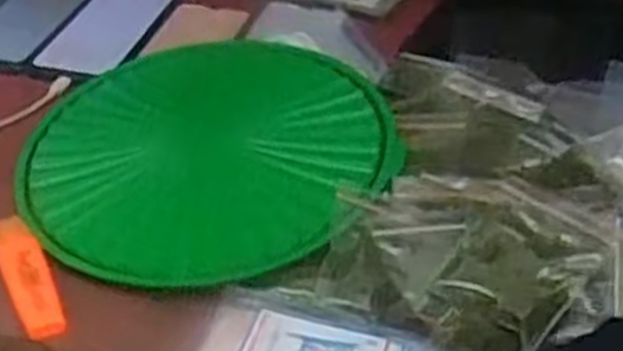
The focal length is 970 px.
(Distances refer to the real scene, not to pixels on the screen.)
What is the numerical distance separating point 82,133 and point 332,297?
0.778 feet

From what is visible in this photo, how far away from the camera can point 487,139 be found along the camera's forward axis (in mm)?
674

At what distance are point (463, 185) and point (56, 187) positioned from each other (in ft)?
0.86

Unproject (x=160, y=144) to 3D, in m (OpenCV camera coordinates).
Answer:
(-0.101, -0.021, 0.645)

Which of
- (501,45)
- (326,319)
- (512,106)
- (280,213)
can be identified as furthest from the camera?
(501,45)

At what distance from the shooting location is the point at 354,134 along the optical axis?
2.133ft

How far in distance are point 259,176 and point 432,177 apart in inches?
4.26

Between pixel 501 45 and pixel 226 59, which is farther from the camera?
pixel 501 45

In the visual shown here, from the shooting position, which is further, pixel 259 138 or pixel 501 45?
pixel 501 45

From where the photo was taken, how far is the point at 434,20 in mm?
914

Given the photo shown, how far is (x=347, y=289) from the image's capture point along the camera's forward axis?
54.3 centimetres

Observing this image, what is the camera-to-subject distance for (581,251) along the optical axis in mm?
560

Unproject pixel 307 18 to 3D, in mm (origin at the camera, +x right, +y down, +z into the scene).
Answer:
(-4, -132, 823)

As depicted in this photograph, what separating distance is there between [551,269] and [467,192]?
3.05 inches

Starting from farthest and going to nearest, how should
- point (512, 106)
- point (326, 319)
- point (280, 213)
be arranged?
point (512, 106)
point (280, 213)
point (326, 319)

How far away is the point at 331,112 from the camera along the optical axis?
26.31 inches

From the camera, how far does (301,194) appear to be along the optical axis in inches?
23.78

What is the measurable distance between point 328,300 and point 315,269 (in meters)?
0.02

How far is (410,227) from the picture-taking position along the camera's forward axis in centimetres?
57.6

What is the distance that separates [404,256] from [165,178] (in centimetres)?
16.4

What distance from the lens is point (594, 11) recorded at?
981 millimetres

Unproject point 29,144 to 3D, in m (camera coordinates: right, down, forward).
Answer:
(-0.195, -0.022, 0.657)
